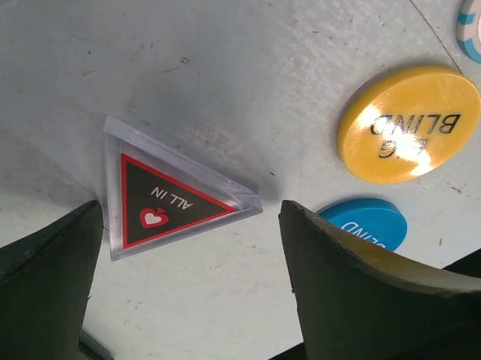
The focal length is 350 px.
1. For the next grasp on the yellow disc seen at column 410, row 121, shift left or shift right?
right
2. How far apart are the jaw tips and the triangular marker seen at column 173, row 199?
around 14 millimeters
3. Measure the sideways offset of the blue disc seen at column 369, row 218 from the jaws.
82 millimeters to the right
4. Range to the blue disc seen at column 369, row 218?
around 160 millimeters
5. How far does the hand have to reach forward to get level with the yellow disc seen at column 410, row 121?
around 10 millimeters
